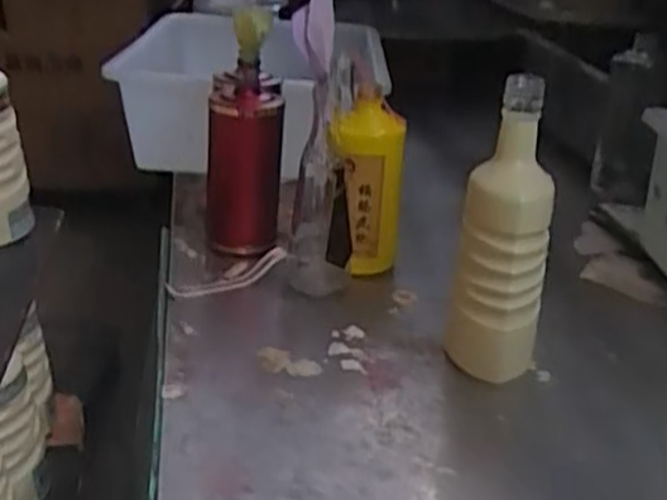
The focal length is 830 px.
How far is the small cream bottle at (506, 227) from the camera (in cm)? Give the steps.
Edge pixels: (529, 73), (484, 381)
Real span: about 25.7 cm
Apparent span = sqrt((529 - 484)^2 + (381 - 73)^2) = 311 px
Depth = focal length * real span / apparent span = 830 * 25.7 / 311 = 68.6 cm
